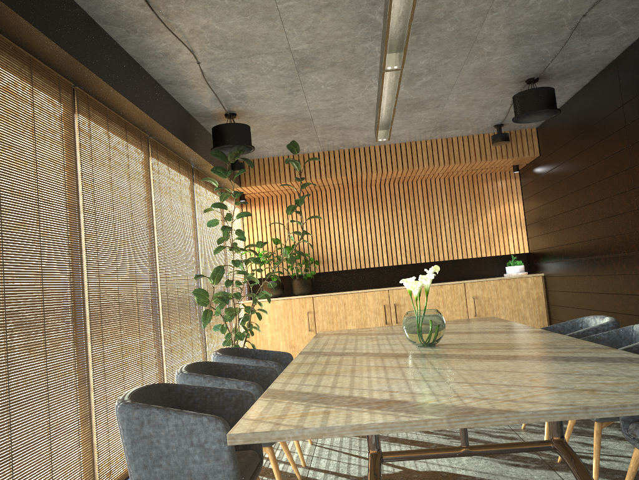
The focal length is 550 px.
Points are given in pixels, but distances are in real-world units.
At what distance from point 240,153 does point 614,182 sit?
420 cm

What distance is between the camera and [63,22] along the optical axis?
11.9 feet

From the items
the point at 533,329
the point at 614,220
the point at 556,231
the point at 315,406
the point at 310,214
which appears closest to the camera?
the point at 315,406

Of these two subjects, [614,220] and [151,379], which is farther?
[614,220]

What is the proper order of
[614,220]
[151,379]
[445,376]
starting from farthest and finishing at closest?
[614,220], [151,379], [445,376]

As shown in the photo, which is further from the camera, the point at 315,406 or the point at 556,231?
the point at 556,231

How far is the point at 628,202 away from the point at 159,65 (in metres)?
4.93

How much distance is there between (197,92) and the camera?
569 centimetres

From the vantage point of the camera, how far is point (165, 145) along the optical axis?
6013 millimetres

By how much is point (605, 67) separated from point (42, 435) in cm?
633

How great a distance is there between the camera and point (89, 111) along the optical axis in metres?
4.37

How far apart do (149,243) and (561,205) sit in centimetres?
561

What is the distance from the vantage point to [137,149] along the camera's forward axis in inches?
208

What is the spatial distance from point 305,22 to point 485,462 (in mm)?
3641

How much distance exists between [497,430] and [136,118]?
4.26 metres

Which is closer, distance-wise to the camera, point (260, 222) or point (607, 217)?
point (607, 217)

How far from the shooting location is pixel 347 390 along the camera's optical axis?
2466mm

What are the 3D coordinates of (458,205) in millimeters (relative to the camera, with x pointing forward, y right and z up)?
(9591, 2406, 589)

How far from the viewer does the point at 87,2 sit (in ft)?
12.5

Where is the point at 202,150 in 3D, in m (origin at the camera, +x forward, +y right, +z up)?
(6.71, -1.42, 1.08)

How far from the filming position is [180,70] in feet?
16.8

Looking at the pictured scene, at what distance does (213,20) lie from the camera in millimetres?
4237

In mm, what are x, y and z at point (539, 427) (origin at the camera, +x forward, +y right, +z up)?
(4845, 1926, -1636)
